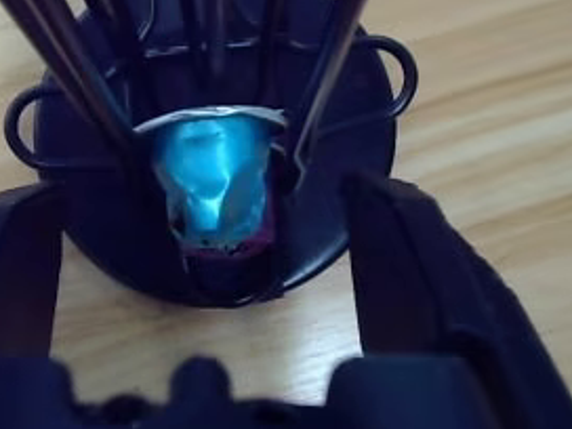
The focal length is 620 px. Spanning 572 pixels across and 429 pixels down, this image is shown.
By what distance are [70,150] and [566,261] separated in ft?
0.499

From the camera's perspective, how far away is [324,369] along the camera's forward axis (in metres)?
0.187

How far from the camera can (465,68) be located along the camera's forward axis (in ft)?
0.676

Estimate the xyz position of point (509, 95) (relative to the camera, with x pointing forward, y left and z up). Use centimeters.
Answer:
(20.6, -6.9, 3.7)

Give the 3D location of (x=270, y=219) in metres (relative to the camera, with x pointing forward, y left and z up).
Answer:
(0.162, 0.004, -0.001)

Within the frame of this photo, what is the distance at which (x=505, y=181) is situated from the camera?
201 millimetres

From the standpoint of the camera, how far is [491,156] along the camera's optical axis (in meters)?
0.202

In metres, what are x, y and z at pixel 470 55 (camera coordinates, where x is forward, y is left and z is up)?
(0.207, -0.057, 0.050)

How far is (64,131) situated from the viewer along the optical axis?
0.183 meters

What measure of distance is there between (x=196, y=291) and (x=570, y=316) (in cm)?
11.0

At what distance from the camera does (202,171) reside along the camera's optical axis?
138 mm

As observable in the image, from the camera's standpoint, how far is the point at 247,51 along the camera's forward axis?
18.2cm

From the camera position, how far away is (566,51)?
8.25 inches

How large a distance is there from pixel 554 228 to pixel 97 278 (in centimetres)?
13.8

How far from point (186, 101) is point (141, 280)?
0.178 ft

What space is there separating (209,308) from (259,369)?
0.023 metres

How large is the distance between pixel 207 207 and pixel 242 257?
35mm

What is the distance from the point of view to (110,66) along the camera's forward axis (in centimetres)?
18.2
